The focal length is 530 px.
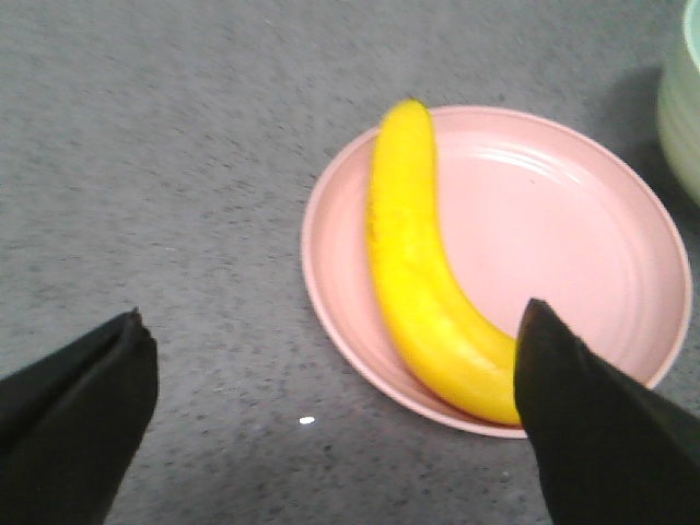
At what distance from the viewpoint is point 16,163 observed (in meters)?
0.329

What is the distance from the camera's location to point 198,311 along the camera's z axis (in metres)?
0.279

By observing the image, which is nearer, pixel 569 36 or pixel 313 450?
pixel 313 450

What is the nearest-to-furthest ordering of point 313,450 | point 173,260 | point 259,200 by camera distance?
point 313,450 → point 173,260 → point 259,200

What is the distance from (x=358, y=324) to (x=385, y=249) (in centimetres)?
4.3

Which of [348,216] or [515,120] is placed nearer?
[348,216]

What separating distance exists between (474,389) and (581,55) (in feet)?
0.958

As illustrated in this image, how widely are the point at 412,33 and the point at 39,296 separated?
1.011ft

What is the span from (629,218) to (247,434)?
0.759 ft

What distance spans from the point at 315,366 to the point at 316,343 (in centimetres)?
1.2

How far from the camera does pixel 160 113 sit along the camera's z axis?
0.356 m

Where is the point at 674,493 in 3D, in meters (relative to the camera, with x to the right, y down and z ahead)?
(0.039, 0.031, 0.065)

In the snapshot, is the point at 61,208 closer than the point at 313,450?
No

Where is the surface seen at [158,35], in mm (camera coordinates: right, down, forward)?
(-143, -150, 401)

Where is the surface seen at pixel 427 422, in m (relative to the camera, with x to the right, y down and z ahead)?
(0.035, 0.086, 0.250)

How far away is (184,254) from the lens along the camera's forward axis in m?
0.297

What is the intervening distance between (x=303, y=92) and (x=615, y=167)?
0.665 ft

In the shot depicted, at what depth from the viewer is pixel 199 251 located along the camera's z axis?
11.74 inches

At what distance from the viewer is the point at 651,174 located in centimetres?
33.4

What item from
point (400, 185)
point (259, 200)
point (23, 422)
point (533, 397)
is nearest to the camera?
point (23, 422)

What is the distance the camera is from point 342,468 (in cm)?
23.9

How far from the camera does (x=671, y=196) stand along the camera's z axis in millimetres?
324

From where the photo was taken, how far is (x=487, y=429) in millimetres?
228
